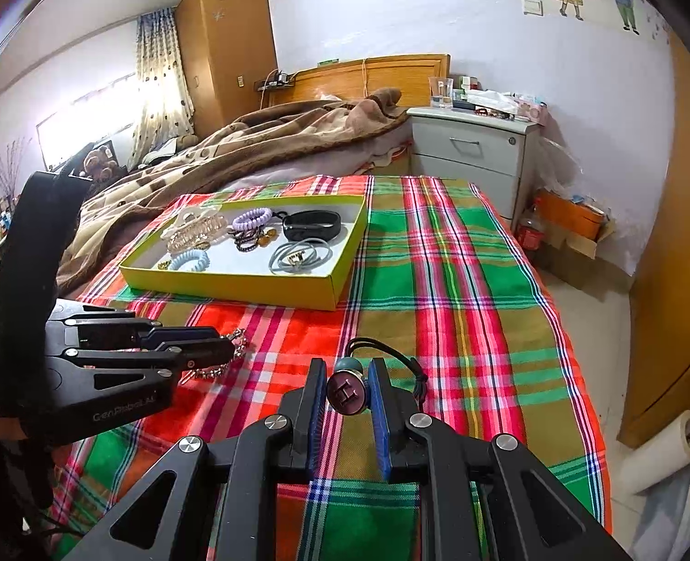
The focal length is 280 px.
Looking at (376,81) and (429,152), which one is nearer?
(429,152)

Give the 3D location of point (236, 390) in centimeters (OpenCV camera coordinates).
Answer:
(-7.3, 7.3, 16.9)

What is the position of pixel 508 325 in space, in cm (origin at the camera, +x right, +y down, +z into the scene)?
(12.3, 3.3, 18.5)

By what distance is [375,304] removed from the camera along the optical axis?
0.219 m

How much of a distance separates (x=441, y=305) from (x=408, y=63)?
1364 mm

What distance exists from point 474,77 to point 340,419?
4.629 feet

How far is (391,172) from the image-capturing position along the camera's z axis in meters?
0.924

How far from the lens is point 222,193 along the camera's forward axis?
0.478 meters

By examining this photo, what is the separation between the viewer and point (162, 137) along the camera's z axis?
1950 mm

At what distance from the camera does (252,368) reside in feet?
0.600

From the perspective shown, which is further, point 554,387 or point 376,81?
point 376,81

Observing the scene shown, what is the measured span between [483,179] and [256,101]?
183.0 centimetres

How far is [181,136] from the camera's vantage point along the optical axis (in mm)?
2048

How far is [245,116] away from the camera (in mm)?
1332

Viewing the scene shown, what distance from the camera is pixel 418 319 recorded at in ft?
0.658

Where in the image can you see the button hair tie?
(350,392)

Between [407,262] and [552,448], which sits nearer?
[552,448]

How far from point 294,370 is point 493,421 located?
131 millimetres
